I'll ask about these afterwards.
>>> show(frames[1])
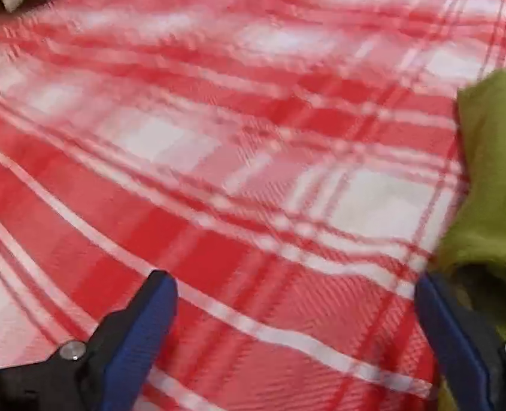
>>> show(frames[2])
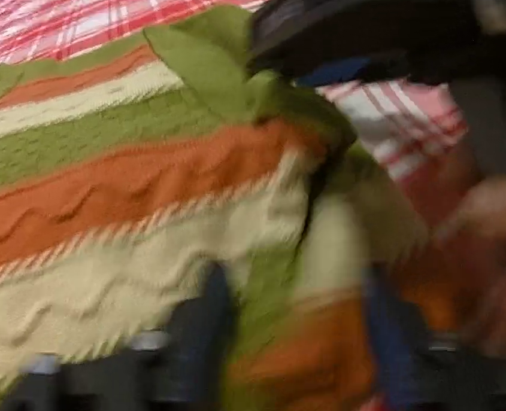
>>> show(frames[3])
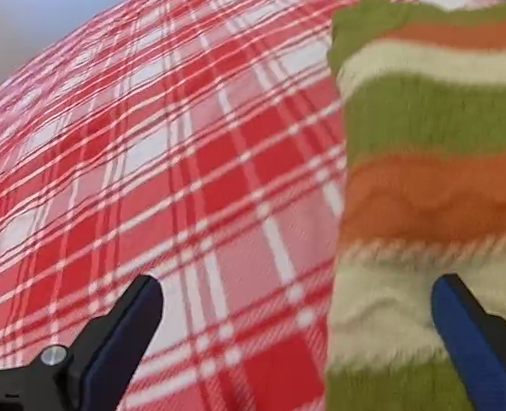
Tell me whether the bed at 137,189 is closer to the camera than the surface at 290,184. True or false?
false
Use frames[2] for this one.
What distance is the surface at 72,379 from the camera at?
approximately 7.1 centimetres
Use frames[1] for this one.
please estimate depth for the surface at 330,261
approximately 16.1 centimetres
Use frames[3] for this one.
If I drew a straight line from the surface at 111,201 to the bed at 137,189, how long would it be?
approximately 2.5 centimetres
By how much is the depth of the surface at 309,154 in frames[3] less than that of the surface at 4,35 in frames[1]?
35.0 centimetres
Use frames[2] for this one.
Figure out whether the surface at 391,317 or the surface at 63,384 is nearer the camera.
the surface at 63,384
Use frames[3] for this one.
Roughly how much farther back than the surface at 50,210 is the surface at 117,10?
approximately 71.7 centimetres
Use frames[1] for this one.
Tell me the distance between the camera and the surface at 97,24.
approximately 45.5 centimetres
